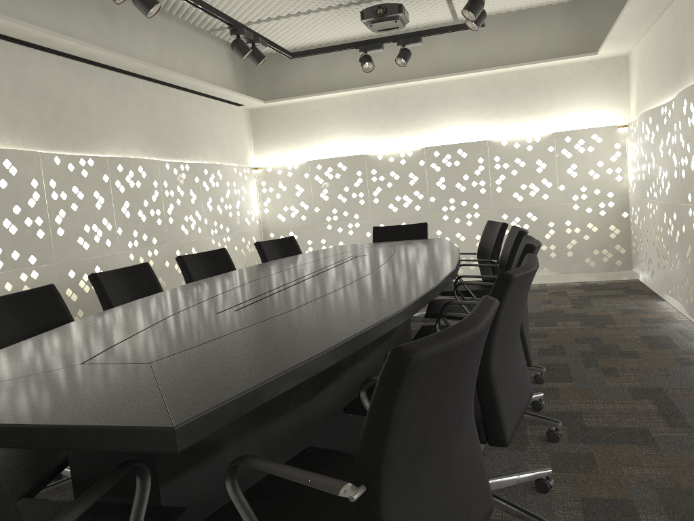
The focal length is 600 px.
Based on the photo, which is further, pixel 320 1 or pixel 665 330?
pixel 320 1

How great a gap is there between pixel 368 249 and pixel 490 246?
755 millimetres

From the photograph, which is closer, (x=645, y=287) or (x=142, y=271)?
(x=142, y=271)

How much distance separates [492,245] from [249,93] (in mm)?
3734

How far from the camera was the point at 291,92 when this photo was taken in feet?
20.5

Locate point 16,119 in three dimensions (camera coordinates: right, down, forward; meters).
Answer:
(-1.87, -0.80, 3.40)

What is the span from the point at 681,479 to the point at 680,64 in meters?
2.85

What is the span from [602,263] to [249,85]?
13.0ft

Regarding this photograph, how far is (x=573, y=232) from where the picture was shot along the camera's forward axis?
553 cm

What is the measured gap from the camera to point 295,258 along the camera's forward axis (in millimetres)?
3573

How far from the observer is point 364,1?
186 inches

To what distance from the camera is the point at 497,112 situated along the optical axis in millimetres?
5720

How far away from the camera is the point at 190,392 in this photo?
105 cm

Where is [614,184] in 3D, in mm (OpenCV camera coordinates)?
(2400, -684, 5396)

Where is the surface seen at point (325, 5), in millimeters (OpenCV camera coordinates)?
(-166, -1990, 4686)

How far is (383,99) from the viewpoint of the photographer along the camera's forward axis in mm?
6001

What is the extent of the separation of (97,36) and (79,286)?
1.75 m

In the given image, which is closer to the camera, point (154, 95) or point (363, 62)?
point (363, 62)

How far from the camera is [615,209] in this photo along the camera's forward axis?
5.42 m

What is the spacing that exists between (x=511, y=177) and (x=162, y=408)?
16.7ft

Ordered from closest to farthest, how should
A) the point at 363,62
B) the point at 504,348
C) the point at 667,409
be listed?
the point at 504,348 < the point at 667,409 < the point at 363,62

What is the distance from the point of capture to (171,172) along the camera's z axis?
4793mm

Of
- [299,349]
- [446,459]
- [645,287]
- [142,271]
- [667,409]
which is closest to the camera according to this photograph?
[446,459]
